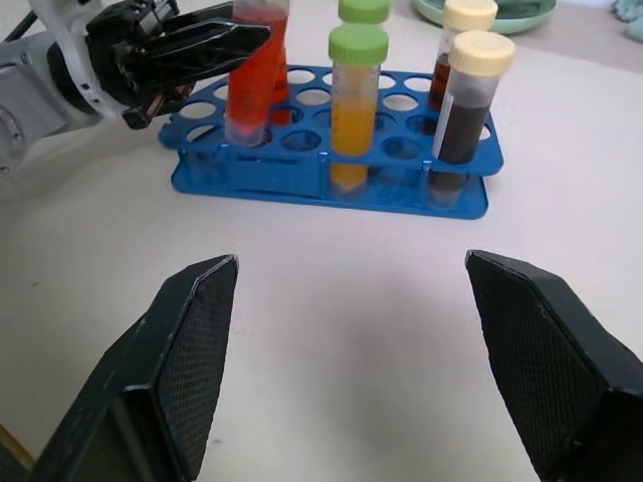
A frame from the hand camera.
How much further from the camera does the blue rack at <302, 181> appear to be than the red tube at <253, 70> in cm? Roughly is fine. Answer: about 5 centimetres
What's the range from the camera to the spot at <251, 138> in cm? Roughly is fine. Answer: about 27 centimetres
Which has the larger depth value, the spot at <155, 189> or the spot at <44, 84>? Answer: the spot at <155, 189>
What depth would a depth sensor at the camera report for the spot at <194, 415> in cm? Roughly is fine. Answer: about 7 centimetres
Is the spot at <111, 172> in excess of 20 centimetres from the lens? Answer yes or no. Answer: yes
What is the true 3D distance from the red tube at <253, 70> to the blue rack at <302, 181> in cm? Roughly is fine. Answer: about 8 centimetres
